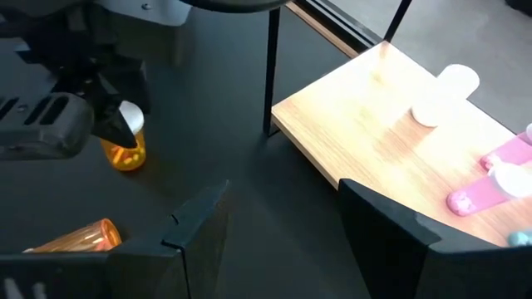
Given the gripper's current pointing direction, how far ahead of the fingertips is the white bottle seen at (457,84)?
Approximately 155 millimetres.
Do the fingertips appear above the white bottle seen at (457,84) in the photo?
No.
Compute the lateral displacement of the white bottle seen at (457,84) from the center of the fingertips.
Right 165 millimetres.
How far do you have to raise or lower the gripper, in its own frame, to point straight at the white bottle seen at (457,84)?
Up 24 millimetres.
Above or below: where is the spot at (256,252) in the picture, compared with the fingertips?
Below.
